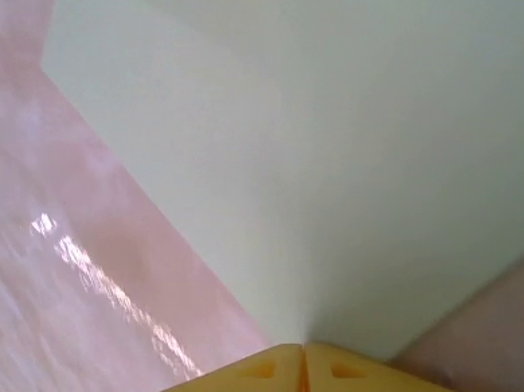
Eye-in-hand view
Prompt: Before approaching the paper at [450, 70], how far must I move horizontally and vertically to be lined up, in m? Use a full sentence.
Response: Centering the claw on the paper means moving it 0.018 meters right and 0.055 meters up.

